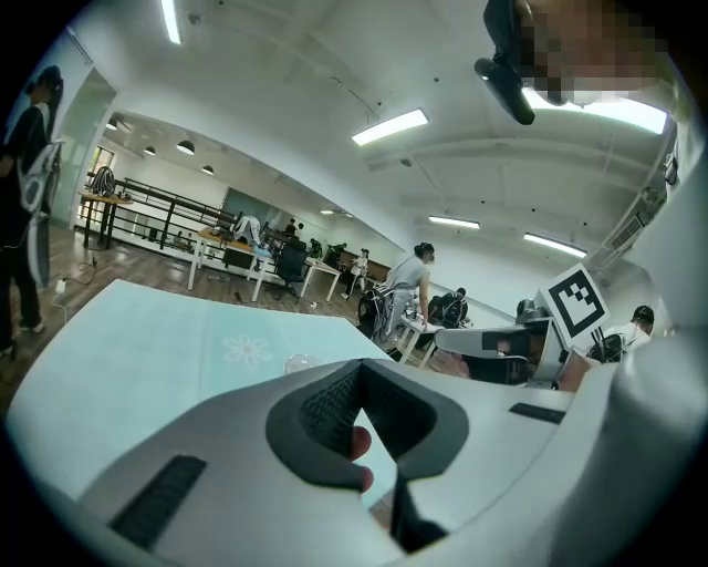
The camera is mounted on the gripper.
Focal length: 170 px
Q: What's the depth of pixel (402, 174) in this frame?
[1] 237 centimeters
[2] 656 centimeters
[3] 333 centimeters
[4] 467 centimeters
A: [3] 333 centimeters
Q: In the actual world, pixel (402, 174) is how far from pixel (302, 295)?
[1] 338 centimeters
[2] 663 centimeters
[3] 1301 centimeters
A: [1] 338 centimeters
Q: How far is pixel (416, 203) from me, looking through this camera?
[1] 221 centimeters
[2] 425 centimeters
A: [2] 425 centimeters
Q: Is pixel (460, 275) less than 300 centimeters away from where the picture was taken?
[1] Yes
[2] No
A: [2] No
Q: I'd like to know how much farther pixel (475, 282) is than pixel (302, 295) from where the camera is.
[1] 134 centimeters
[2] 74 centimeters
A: [2] 74 centimeters
